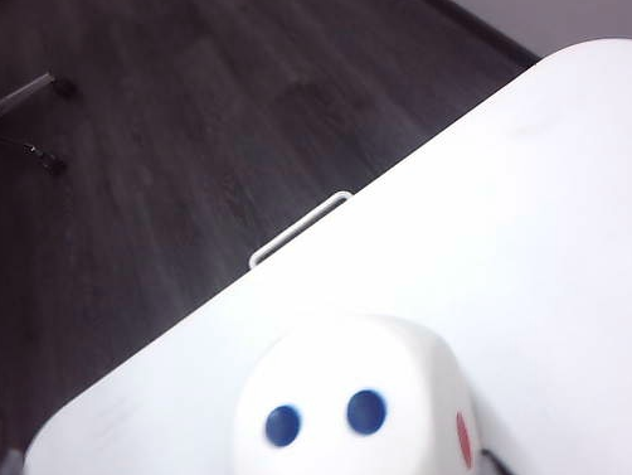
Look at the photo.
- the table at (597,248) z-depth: 28.8 centimetres.
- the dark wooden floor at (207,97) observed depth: 175.9 centimetres.
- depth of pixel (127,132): 184.2 centimetres.
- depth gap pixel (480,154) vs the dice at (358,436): 15.2 centimetres.
